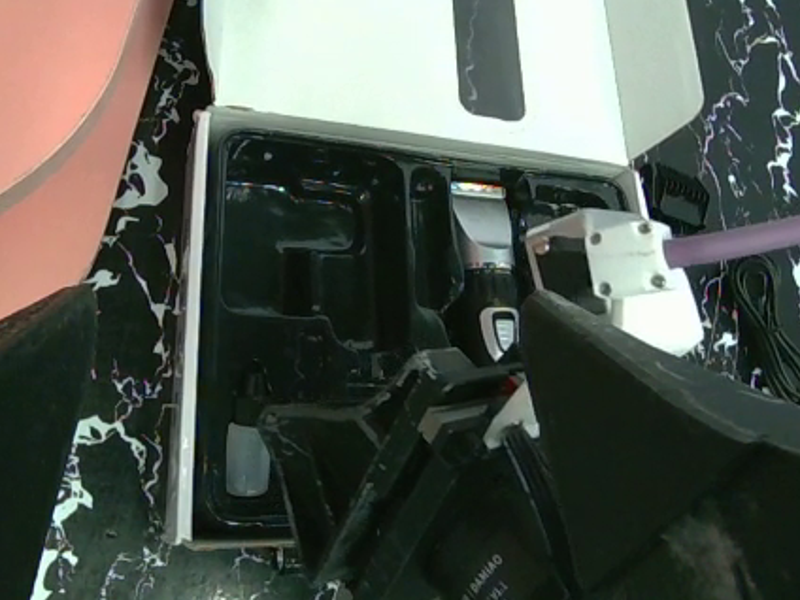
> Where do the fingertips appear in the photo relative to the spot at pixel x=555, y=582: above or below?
above
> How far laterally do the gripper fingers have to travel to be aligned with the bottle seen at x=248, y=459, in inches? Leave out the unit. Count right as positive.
-1.1
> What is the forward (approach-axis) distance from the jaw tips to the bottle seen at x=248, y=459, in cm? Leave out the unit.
4.7
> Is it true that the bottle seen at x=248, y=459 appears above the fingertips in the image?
no
